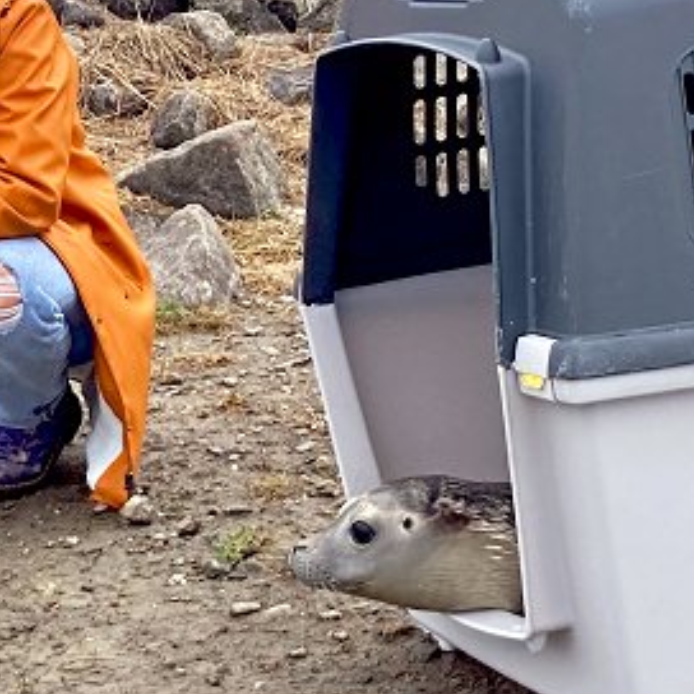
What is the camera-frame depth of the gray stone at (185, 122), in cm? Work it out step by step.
Edge pixels: (148, 136), (215, 103)
Physical size across the line of sight ≈ 20.2 cm
Size in the image = √((215 − 148)² + (136 − 103)²) = 75 px
Focal length ≈ 2390 px
Depth = focal length × physical size ÷ size in the image = 2390 × 20.2 ÷ 75 = 643.7 cm
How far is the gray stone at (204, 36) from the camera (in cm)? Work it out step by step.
Edge pixels: (176, 13), (234, 57)
Physical size across the line of sight ≈ 22.4 cm
Size in the image = √((234 − 176)² + (57 − 13)²) = 73 px
Depth = focal length × physical size ÷ size in the image = 2390 × 22.4 ÷ 73 = 733.4 cm
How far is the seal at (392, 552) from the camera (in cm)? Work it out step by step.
Edge pixels: (289, 557), (519, 557)
Physical size across the line of sight ≈ 28.7 cm
Size in the image = 519 − 289 = 230 px
Depth = focal length × physical size ÷ size in the image = 2390 × 28.7 ÷ 230 = 298.2 cm
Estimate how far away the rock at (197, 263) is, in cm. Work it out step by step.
Edge pixels: (192, 204), (192, 309)
Physical size across the line of sight ≈ 22.9 cm
Size in the image = 309 − 204 = 105 px
Depth = focal length × physical size ÷ size in the image = 2390 × 22.9 ÷ 105 = 521.2 cm
